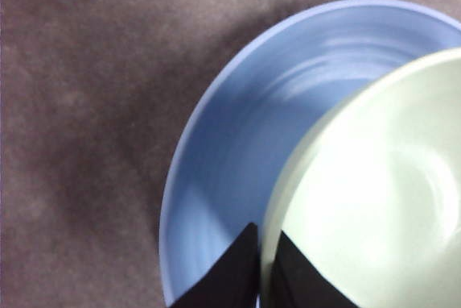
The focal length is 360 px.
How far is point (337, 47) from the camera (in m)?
0.167
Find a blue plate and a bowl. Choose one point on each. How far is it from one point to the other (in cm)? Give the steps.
Blue plate: pixel (333, 47), depth ≈ 16.7 cm
Bowl: pixel (394, 195), depth ≈ 16.8 cm
Gap in the image plane ≈ 7.3 cm
Depth gap = 16.8 − 16.7 = 0.1 cm
Distance = √(gap in the image plane² + depth gap²) = √(7.3² + 0.1²) = 7.3 cm
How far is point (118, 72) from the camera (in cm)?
15.5
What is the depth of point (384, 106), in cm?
14.2
